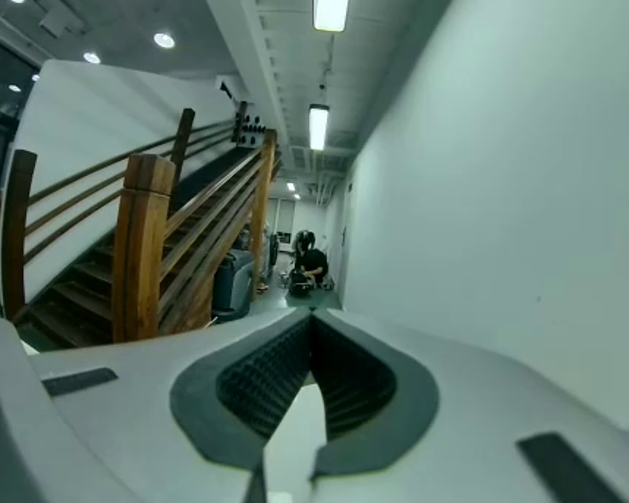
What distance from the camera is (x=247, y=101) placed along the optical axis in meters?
4.290

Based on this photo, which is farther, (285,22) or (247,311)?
(247,311)

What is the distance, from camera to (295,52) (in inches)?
55.54

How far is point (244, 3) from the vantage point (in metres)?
0.782

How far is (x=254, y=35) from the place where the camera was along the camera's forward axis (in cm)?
108.1

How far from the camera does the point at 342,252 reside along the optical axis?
3695 millimetres

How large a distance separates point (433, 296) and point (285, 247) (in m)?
3.562

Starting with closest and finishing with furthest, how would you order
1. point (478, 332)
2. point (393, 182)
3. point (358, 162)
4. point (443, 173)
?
1. point (478, 332)
2. point (443, 173)
3. point (393, 182)
4. point (358, 162)

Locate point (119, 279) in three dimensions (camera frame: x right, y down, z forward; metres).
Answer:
(-0.879, 0.169, 0.821)

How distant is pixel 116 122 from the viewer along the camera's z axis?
5.352 feet

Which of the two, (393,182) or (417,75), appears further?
(393,182)

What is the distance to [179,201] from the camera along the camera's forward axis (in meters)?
2.886

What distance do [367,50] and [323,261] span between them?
125.77 inches

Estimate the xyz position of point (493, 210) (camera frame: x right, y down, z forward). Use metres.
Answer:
(0.532, -0.098, 0.544)

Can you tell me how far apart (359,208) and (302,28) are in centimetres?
198.9

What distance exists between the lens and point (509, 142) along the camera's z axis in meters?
0.446

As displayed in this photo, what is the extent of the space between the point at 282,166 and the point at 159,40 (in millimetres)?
2895

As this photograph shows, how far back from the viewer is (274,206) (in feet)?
13.753

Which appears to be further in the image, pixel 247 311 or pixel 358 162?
pixel 358 162

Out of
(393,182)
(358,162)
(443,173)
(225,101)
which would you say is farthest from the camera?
(225,101)

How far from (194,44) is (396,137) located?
295.5 cm

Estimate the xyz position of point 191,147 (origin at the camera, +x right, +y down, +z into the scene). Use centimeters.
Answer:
(-215.3, -172.0, 319.5)

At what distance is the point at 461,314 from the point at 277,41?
218.0cm
